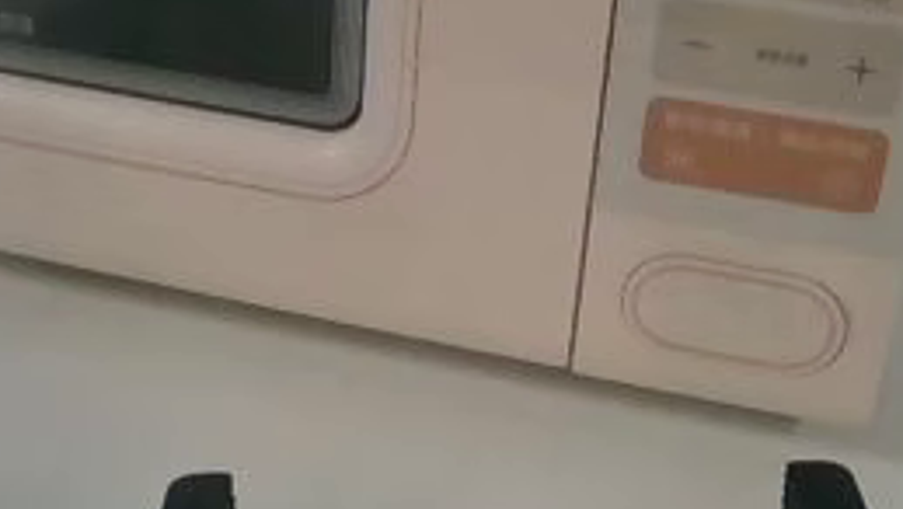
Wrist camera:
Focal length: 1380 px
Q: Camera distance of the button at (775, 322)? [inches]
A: 14.1 inches
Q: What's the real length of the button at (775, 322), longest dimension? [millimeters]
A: 57 millimeters
